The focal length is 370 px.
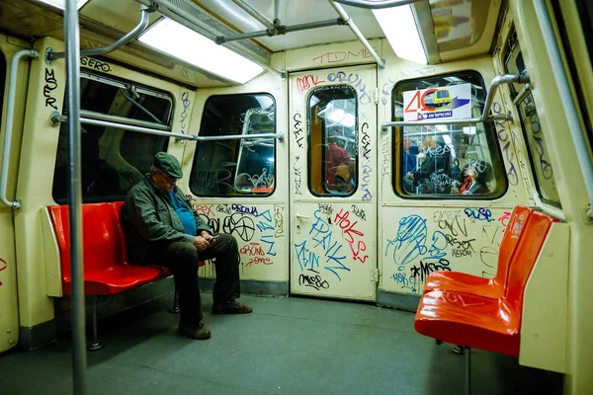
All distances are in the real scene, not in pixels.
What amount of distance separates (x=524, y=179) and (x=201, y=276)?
357 cm

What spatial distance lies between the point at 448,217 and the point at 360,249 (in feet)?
3.03

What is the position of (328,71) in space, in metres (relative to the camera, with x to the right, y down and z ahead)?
(0.34, -1.35, 3.96)

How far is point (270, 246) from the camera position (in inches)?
165

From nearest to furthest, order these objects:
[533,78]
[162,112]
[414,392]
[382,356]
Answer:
[533,78], [414,392], [382,356], [162,112]

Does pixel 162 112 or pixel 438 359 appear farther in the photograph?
pixel 162 112

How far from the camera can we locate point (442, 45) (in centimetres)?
315

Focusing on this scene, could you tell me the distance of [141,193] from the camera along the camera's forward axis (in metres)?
3.29

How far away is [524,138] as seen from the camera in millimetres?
2865

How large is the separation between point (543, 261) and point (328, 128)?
2.61 meters

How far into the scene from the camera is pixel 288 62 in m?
4.07

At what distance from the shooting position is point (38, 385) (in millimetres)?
2377

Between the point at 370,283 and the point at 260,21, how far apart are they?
2.73 meters

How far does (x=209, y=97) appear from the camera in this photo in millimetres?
4434

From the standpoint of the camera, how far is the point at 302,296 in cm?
416

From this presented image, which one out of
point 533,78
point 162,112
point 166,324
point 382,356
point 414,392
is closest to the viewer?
point 533,78

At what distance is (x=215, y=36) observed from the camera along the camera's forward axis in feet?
10.3

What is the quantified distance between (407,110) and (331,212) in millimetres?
1298

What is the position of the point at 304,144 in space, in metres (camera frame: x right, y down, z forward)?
(0.09, -0.58, 4.05)

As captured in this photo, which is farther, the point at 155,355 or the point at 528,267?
the point at 155,355

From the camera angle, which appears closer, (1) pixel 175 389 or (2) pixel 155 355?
(1) pixel 175 389

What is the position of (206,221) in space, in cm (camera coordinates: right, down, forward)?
(-108, 29, 443)

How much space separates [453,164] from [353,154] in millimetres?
986
